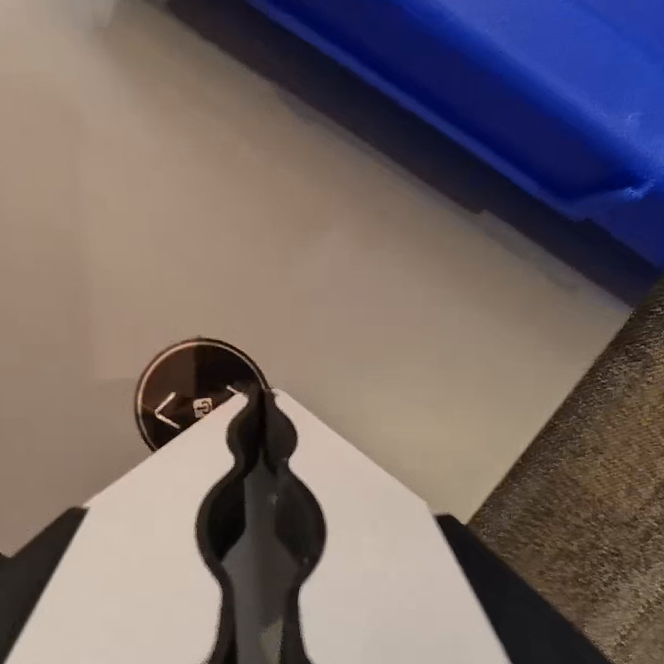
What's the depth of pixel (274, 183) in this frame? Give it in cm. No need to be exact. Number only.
16
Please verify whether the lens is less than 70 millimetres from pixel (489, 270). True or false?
False.
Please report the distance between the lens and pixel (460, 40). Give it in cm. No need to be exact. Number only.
11
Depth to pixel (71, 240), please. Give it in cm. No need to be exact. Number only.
15
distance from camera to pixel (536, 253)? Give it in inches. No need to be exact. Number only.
7
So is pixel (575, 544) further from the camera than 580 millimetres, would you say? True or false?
True.
